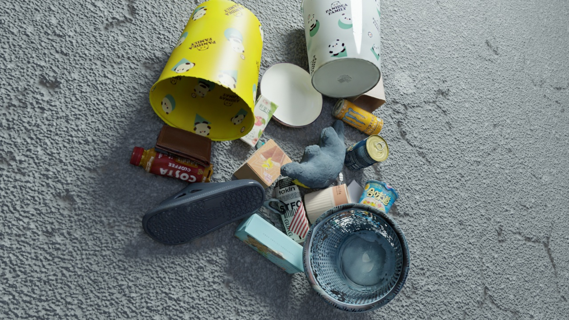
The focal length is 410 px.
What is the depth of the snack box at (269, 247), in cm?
94.5
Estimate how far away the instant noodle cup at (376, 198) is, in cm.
108.2
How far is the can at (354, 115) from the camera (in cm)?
118.5
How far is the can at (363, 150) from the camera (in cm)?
112.3
